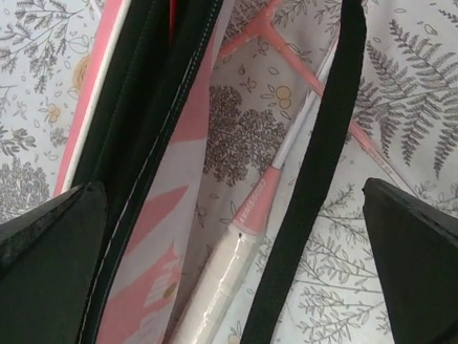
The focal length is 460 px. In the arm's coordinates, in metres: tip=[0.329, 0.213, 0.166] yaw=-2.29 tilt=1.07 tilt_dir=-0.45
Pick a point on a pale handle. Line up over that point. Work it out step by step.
Pale handle: at (222, 298)
Going straight down, the gripper lands at: (345, 192)
Error right in the picture ≈ -0.088 m
Error up in the picture ≈ -0.074 m
Picture right, in the arm's axes = (cos(yaw), sin(yaw)) = (cos(-2.29), sin(-2.29)) = (-0.659, -0.752)
Picture up, in the arm's axes = (-sin(yaw), cos(yaw)) = (0.752, -0.659)
Move = error right * picture right + error up * picture up = -0.088 * (-0.659, -0.752) + (-0.074) * (0.752, -0.659) = (0.002, 0.115) m
Goal = tip + move = (0.329, 0.213) + (0.002, 0.115) = (0.331, 0.328) m
Distance to move = sqrt(0.002^2 + 0.115^2) = 0.115 m
Lined up already (within 0.02 m)? 0.115 >= 0.02, so no
